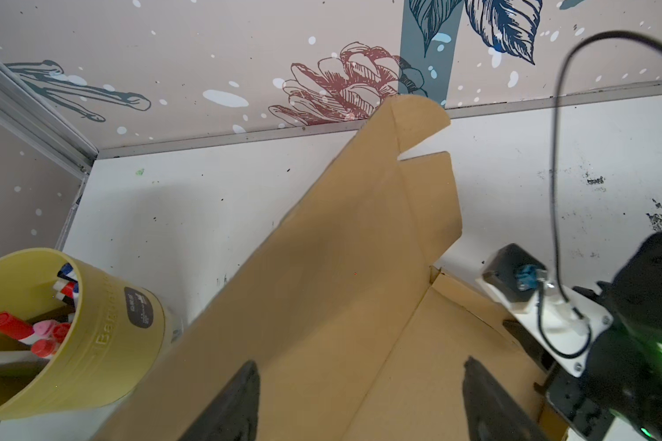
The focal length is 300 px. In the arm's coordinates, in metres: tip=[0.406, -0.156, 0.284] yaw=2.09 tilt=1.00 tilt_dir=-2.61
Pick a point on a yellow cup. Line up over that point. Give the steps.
Yellow cup: at (123, 326)
Where the gripper would land: (360, 386)
Error right in the picture ~ -0.209 m
Error up in the picture ~ 0.046 m
Picture right, in the arm's axes = (cos(yaw), sin(yaw)) = (cos(2.09), sin(2.09)) = (-0.496, 0.868)
Picture up, in the arm's axes = (-sin(yaw), cos(yaw)) = (-0.868, -0.496)
Move = error right * picture right + error up * picture up = -0.209 * (-0.496, 0.868) + 0.046 * (-0.868, -0.496) = (0.064, -0.204) m
New position = tip + move = (0.406, -0.156) + (0.064, -0.204) = (0.470, -0.360) m
Distance to move = sqrt(0.064**2 + (-0.204)**2) = 0.214 m
Lined up before the move (within 0.02 m)? 0.214 >= 0.02, so no
